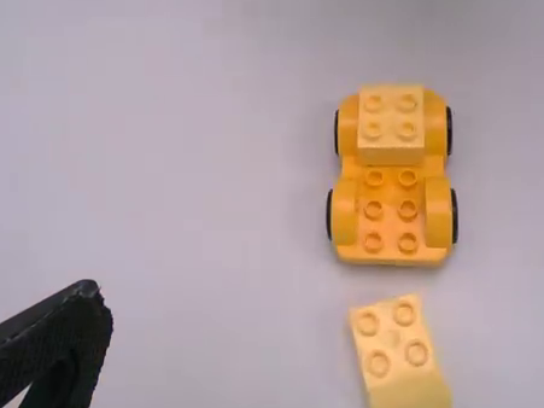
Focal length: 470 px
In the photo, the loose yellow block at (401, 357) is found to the right of the gripper.
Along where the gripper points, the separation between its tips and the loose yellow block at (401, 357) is 2.5 inches.
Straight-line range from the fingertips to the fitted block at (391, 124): 5.6 inches.
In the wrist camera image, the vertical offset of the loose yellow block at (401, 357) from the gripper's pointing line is 3.6 inches down.
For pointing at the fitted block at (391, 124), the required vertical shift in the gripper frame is down.
